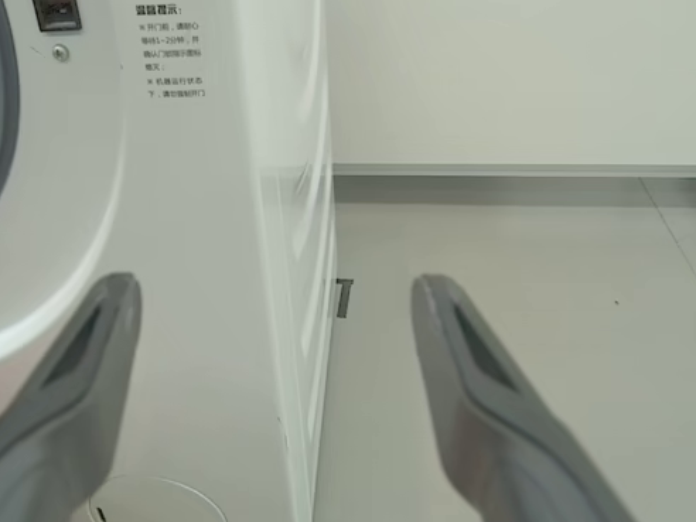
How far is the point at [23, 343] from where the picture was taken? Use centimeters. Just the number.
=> 39.2
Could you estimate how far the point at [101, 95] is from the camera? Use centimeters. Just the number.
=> 33.0
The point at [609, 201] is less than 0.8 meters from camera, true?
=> No.
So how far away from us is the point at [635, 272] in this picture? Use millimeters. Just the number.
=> 902
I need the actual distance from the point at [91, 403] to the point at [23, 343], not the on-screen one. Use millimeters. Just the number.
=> 355
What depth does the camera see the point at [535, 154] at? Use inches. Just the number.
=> 38.2
